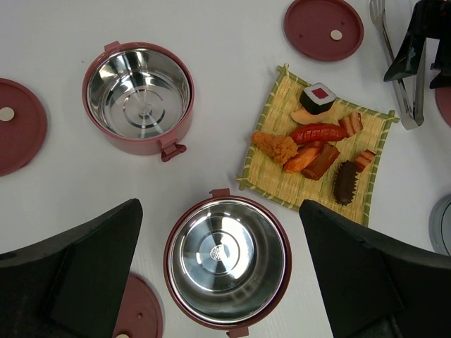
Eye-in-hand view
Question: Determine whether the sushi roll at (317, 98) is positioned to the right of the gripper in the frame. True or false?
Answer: true

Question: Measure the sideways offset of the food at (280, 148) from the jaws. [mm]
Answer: right: 79 millimetres

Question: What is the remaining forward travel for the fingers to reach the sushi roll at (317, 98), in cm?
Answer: 27.6 centimetres

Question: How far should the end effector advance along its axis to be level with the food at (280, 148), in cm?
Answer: 20.2 centimetres

